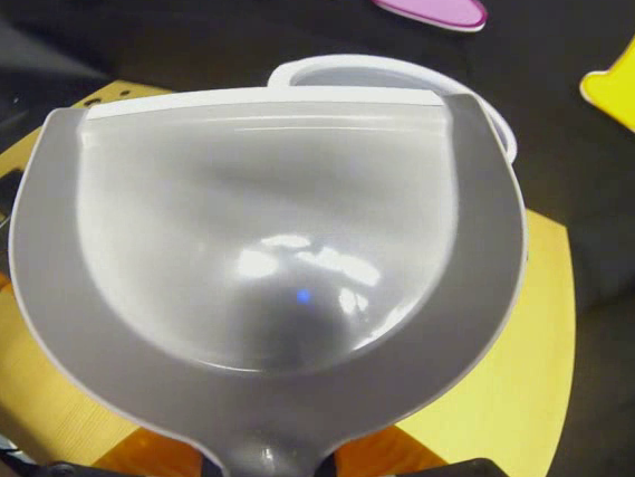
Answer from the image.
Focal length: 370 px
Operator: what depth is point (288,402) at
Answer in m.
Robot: Its depth is about 0.115 m.
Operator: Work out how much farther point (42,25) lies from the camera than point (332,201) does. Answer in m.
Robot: By about 0.356 m.
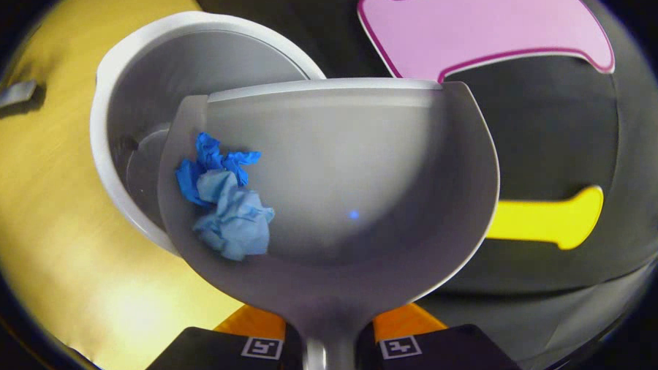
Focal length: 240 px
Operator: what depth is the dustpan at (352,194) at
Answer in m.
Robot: Its depth is about 0.153 m.
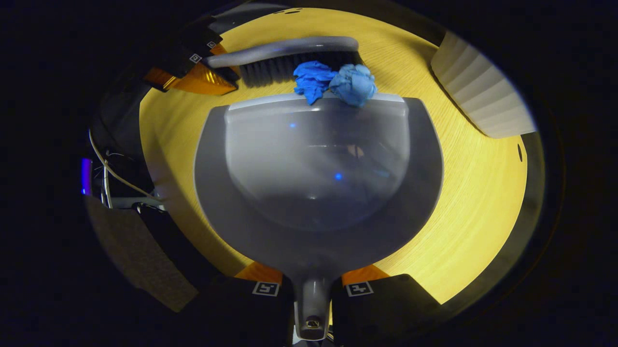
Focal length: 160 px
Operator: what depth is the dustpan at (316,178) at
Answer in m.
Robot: Its depth is about 0.132 m.
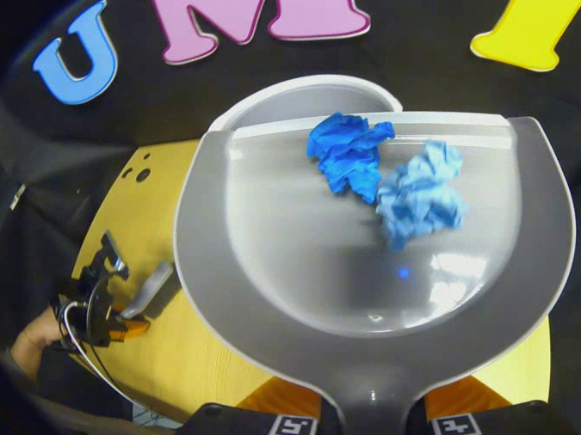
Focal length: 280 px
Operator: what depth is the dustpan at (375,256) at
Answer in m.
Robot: Its depth is about 0.135 m.
